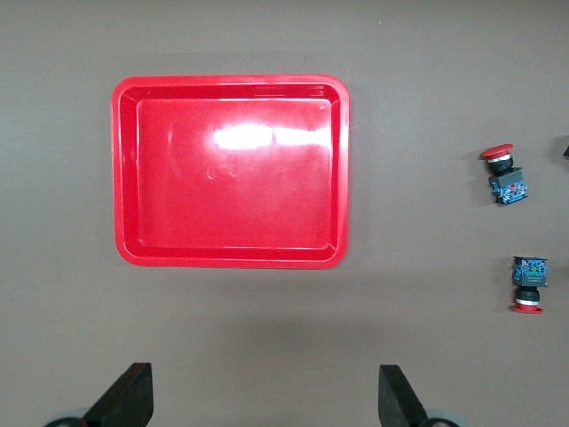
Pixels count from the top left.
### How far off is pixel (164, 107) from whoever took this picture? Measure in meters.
0.561 meters, roughly.

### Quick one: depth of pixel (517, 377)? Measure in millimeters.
I'd estimate 548 millimeters.

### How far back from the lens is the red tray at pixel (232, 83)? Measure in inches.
About 20.7 inches.

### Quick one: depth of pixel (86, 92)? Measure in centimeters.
Maybe 56.9 centimeters.

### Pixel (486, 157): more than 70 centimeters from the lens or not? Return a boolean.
False

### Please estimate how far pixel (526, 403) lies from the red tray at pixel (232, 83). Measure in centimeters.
roughly 62.9 centimeters

